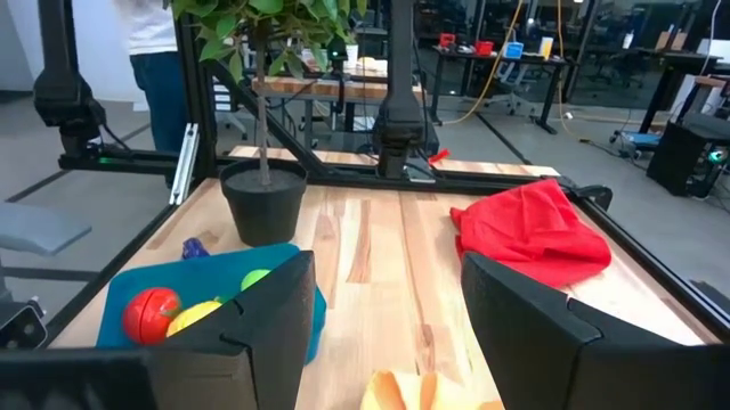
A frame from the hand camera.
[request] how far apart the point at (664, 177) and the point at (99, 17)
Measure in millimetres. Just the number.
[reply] 5031
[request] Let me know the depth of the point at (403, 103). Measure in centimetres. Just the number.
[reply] 65.6
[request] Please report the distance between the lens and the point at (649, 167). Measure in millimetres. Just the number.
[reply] 3162
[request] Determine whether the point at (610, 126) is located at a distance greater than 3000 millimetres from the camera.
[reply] Yes
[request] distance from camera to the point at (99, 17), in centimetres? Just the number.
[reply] 331.1
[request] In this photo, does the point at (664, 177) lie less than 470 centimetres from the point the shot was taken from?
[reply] Yes
